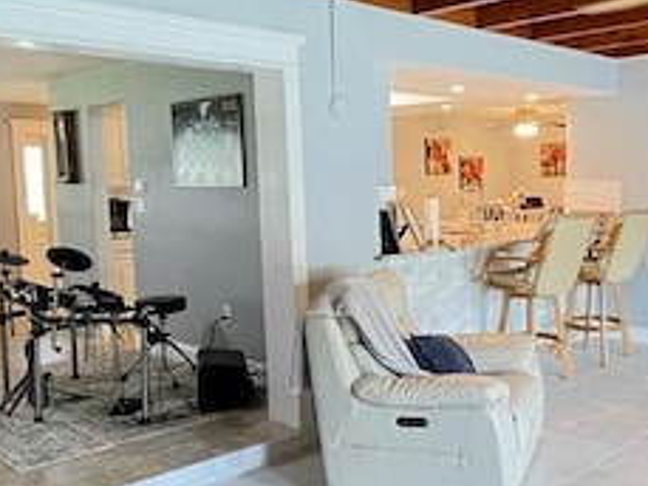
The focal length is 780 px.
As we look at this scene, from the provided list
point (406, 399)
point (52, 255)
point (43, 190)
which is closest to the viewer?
point (406, 399)

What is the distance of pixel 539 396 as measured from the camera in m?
3.46

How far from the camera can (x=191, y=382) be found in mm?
5199

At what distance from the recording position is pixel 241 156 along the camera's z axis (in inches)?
198

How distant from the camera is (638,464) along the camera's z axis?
343cm

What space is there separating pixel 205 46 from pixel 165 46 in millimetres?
189

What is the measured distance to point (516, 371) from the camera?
138 inches

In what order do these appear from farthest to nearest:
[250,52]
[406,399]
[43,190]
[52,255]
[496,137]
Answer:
1. [496,137]
2. [43,190]
3. [52,255]
4. [250,52]
5. [406,399]

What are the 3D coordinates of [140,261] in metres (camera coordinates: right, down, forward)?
(-1.36, 0.15, 6.43)

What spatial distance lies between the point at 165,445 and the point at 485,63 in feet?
9.68

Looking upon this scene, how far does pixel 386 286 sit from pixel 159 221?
276cm

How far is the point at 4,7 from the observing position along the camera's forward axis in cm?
304

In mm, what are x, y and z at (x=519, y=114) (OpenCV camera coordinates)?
(2500, -1628, 9573)

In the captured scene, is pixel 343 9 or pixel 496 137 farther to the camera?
pixel 496 137

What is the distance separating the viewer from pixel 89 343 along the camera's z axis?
6.04 metres

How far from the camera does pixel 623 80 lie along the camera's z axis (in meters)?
5.91

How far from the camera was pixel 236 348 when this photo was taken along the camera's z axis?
515 cm

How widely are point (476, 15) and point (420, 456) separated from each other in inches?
113

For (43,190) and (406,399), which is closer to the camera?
(406,399)

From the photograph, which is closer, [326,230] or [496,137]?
[326,230]

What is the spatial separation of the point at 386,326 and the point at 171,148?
114 inches

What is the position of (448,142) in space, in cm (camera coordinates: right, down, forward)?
(178, -139, 1067)

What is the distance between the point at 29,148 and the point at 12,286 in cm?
490
